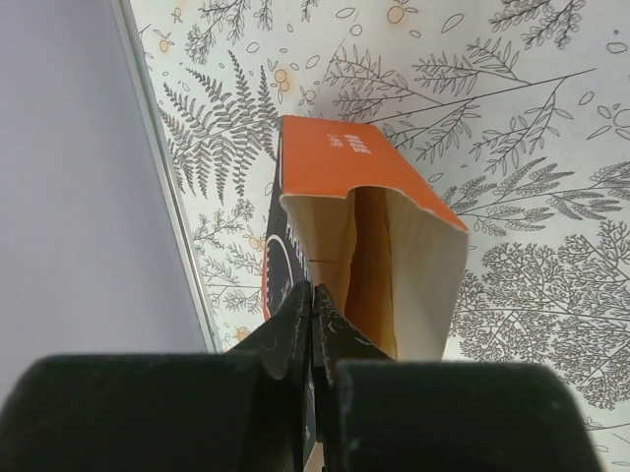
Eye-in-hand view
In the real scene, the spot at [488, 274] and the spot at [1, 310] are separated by 0.353 m, point to point.
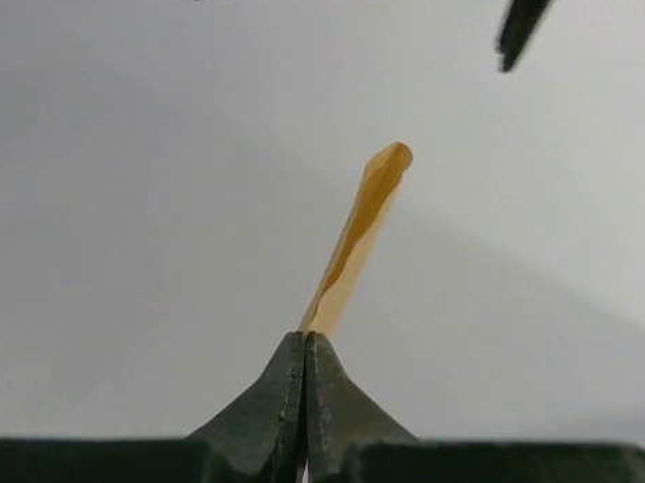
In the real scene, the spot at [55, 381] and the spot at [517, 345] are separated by 0.525 m, point to point.
